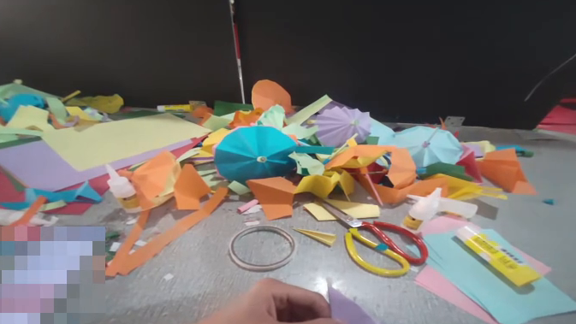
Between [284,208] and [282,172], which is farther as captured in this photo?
[282,172]

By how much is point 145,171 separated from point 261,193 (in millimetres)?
170

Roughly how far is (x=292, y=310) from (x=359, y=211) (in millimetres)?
236

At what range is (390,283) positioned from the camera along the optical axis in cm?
29.8

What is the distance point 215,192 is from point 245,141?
11.8 cm

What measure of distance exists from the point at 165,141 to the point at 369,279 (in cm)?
55.5

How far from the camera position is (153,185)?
373 millimetres

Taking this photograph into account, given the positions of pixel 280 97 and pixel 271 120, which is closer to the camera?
pixel 271 120

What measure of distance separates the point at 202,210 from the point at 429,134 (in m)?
0.45

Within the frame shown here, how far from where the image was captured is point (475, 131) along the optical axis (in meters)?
0.79

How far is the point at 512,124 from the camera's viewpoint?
173.1cm

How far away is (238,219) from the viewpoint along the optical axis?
1.309ft

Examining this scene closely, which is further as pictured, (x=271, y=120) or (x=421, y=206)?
(x=271, y=120)

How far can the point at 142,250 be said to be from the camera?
0.34 m

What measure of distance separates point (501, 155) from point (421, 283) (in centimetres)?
42.1

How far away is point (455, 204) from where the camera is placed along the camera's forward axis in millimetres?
427

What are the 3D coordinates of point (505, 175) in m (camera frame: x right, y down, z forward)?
(0.402, 0.033, 0.513)

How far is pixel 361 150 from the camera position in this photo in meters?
0.42

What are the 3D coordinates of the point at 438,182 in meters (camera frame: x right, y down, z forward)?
(0.252, 0.046, 0.464)

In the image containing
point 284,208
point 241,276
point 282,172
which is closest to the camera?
point 241,276

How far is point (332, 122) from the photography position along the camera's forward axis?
56.3 cm

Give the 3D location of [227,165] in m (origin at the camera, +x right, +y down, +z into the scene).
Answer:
(-0.095, 0.009, 0.439)

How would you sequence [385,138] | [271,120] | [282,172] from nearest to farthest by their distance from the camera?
[282,172] < [271,120] < [385,138]
